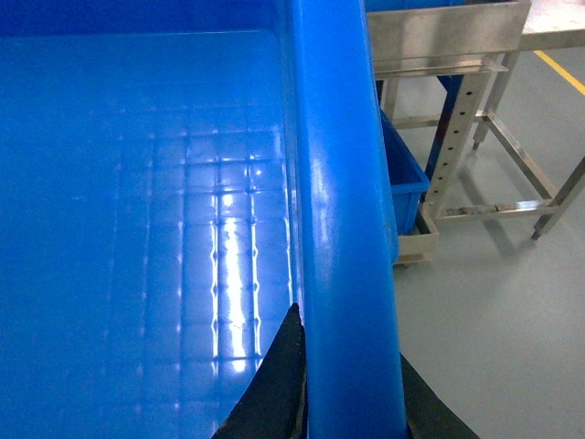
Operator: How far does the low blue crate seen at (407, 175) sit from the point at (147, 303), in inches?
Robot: 33.8 inches
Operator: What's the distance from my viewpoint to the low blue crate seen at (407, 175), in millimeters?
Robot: 969 millimeters
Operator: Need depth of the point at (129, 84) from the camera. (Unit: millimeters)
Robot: 259 millimeters
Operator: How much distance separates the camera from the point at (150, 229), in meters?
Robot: 0.233 meters
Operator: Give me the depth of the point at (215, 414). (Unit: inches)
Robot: 7.8 inches
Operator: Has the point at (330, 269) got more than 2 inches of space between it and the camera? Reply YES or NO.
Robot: YES
